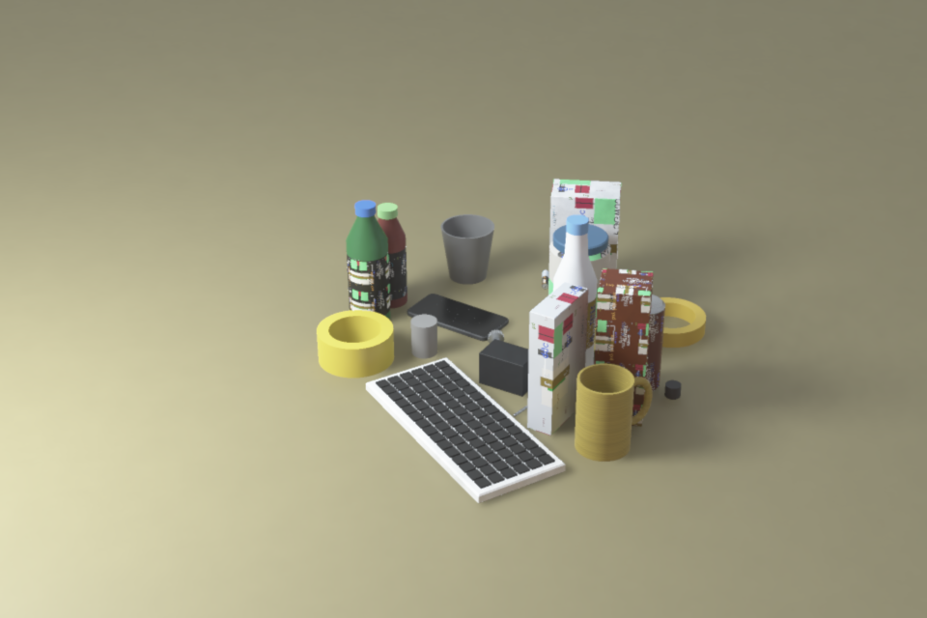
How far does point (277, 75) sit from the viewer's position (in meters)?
3.09

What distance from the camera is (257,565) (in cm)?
171.0

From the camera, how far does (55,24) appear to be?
11.094 ft

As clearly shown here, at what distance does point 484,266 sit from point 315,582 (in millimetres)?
744

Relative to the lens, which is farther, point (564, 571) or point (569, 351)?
point (569, 351)

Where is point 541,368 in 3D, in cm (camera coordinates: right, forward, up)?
(10.1, 189.1, -7.7)

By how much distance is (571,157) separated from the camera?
2713 mm

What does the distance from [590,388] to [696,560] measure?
29.2 centimetres

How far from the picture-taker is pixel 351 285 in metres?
2.16

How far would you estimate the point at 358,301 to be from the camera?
85.12 inches

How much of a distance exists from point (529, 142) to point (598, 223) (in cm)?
62.1

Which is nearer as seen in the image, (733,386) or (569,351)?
(569,351)

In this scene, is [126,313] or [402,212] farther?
[402,212]

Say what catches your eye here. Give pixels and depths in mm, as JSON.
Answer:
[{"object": "keyboard", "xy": [464, 430], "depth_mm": 1917}, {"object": "box", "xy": [556, 356], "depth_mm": 1881}]

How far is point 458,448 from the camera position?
1.89m

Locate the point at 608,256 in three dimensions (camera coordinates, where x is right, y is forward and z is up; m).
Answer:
(0.213, 2.132, 0.077)

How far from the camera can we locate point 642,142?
2773mm

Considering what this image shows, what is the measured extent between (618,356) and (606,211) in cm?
34.5
